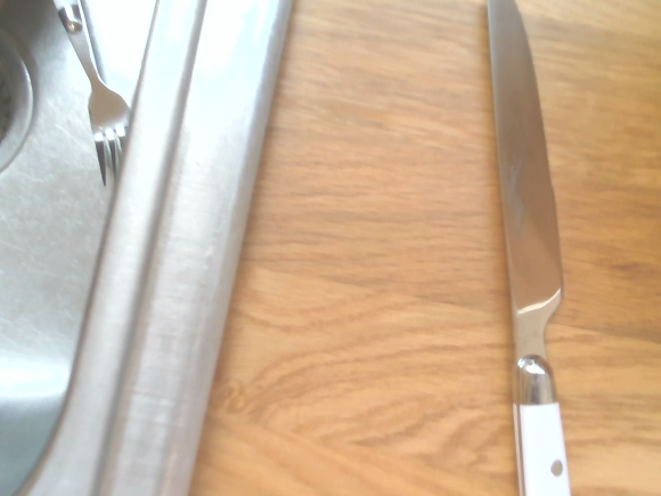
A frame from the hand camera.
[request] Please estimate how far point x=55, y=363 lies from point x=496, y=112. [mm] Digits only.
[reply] 314
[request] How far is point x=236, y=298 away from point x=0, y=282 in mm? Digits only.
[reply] 263
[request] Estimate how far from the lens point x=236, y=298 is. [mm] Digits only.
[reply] 217
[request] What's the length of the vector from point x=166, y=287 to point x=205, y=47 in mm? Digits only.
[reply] 76
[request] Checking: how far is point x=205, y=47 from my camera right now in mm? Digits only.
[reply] 216
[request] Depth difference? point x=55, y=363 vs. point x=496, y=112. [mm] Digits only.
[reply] 198
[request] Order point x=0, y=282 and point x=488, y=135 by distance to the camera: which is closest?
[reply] point x=488, y=135
